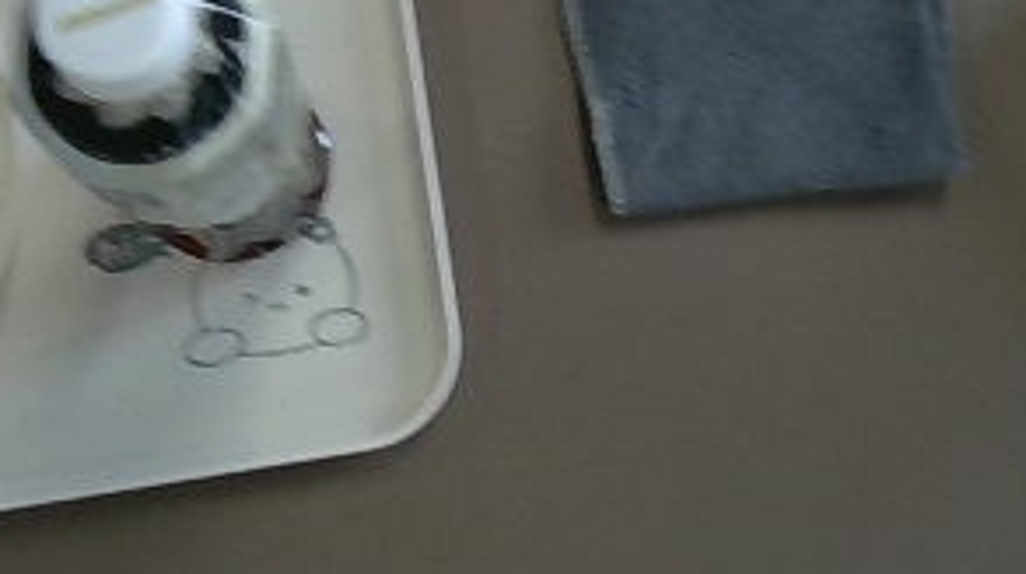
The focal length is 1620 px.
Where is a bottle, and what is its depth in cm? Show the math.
Position in the image: (159, 92)
Opposite edges: (52, 156), (286, 44)
Size in pixels = sqrt((286 - 52)^2 + (156 - 44)^2) = 259 px
Real size: about 6.3 cm
Depth = focal length * real size / size in pixels = 1620 * 6.3 / 259 = 39.4 cm
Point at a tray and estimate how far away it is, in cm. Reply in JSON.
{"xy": [166, 372], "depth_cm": 53.4}
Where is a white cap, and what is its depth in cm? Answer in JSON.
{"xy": [113, 15], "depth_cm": 37.3}
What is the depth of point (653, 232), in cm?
55.0
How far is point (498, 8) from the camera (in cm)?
55.3
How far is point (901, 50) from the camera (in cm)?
55.2
